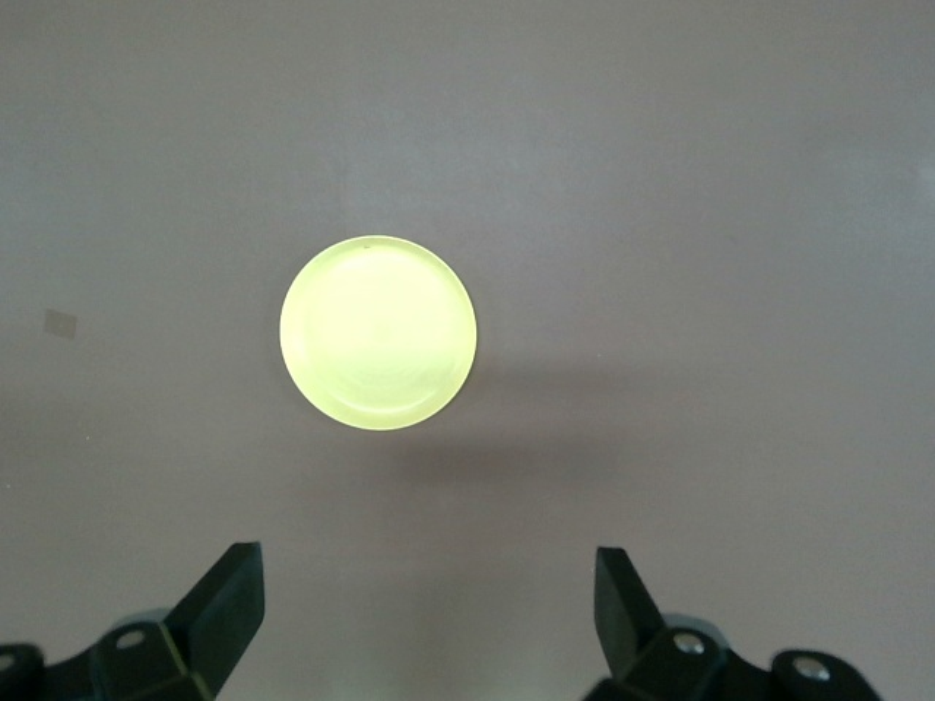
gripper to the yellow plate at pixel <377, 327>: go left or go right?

Left

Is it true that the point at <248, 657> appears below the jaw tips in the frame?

Yes

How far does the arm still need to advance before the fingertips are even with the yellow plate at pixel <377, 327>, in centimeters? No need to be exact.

About 40 centimeters

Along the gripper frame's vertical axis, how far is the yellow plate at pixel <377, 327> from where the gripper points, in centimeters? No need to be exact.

Up: 4 centimeters

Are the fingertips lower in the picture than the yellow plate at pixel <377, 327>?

Yes

